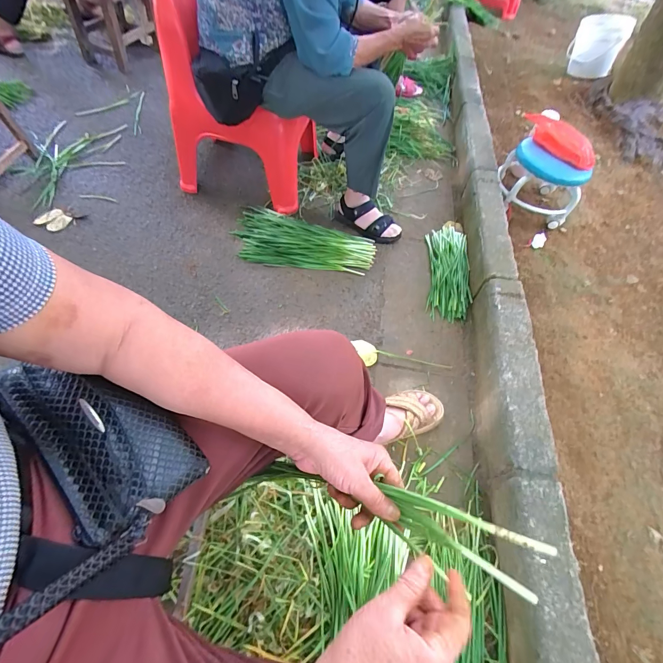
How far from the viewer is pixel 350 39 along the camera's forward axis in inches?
31.36

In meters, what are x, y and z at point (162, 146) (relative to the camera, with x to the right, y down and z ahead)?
(-0.674, -0.737, 1.411)

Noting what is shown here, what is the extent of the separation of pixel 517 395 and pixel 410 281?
1.518 feet

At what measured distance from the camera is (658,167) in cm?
144.7

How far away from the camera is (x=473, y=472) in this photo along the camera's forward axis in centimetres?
76.1

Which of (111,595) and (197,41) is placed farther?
(197,41)

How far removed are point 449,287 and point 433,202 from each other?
42.1 cm

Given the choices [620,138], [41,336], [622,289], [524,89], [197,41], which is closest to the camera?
[41,336]

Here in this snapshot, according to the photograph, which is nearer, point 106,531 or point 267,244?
point 106,531

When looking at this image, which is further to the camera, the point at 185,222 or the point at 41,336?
the point at 185,222

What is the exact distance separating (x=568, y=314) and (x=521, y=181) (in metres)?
0.445

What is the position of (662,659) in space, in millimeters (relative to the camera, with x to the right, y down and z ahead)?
(575, 569, 616)

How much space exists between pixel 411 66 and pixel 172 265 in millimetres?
1477

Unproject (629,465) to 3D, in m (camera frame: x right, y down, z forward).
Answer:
(0.681, 0.305, 0.811)

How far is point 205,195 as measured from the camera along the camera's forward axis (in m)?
1.252

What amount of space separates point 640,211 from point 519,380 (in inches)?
42.08

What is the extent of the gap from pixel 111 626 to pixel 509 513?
62.2cm

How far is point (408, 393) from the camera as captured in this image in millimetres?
812

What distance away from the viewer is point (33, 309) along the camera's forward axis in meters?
0.247

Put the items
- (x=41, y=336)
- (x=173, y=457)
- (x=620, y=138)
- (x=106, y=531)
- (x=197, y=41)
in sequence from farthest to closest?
1. (x=620, y=138)
2. (x=197, y=41)
3. (x=173, y=457)
4. (x=106, y=531)
5. (x=41, y=336)

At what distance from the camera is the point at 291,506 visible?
687 millimetres

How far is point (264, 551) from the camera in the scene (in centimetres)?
62.5

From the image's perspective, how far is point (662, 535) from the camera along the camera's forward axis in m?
0.725
